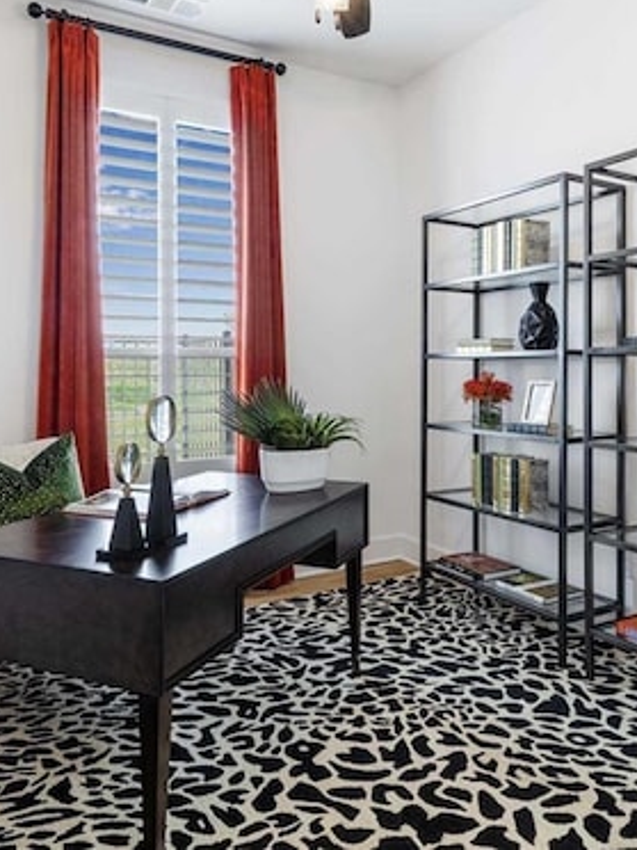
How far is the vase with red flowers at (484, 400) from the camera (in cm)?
345.3
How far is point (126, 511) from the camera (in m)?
1.771
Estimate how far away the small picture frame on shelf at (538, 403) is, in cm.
330.7
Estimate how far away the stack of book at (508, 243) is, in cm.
332.0
